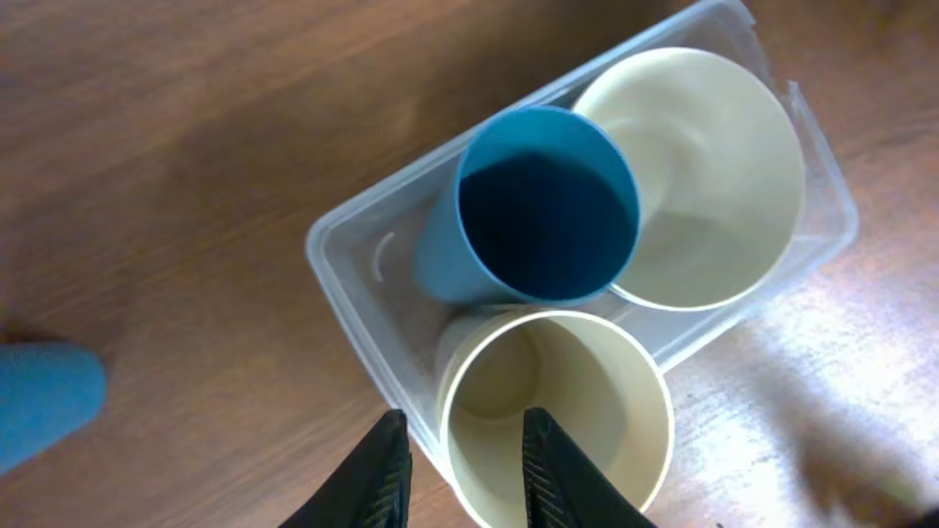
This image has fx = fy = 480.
Hand frame: the container seen at (715, 27)'s up/down offset from the tool axis?
Up by 76 mm
Q: lateral offset of the container seen at (715, 27) from the end effector's fingertips.
Right by 162 mm
What distance along the pointing axis separates the jaws from the container seen at (715, 27)?
Around 279 mm
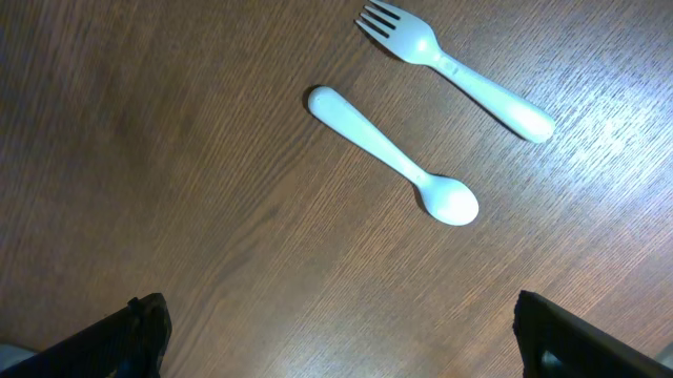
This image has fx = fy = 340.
Hand frame: the fork seen at (407, 38)'s up/down offset from the tool axis?
Up by 68 mm
Q: lateral offset of the fork seen at (407, 38) from the end effector's fingertips.
Right by 46 mm
What distance along the pointing axis separates the jaws from the white utensil seen at (449, 200)?
Around 160 mm
